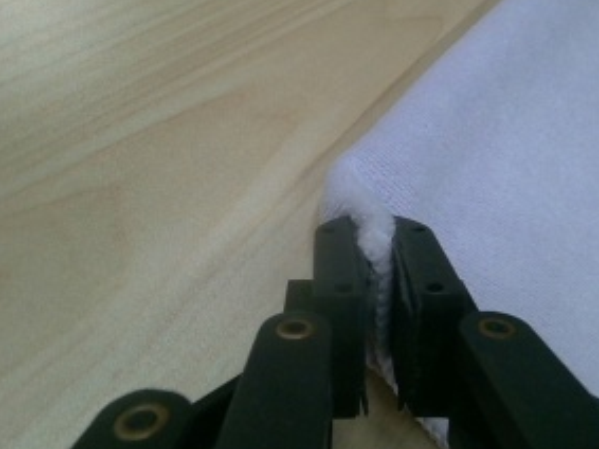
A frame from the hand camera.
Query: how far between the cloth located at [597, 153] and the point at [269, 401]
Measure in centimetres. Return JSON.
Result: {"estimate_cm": 16.7}
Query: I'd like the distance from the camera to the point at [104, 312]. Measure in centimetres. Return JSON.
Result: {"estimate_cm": 10.4}
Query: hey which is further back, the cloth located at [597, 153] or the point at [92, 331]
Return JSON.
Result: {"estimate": "cloth located at [597, 153]"}
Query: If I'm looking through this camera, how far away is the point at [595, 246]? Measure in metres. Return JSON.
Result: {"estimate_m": 0.140}
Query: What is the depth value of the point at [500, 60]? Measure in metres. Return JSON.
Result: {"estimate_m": 0.176}
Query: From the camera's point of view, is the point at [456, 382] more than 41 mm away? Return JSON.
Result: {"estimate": true}
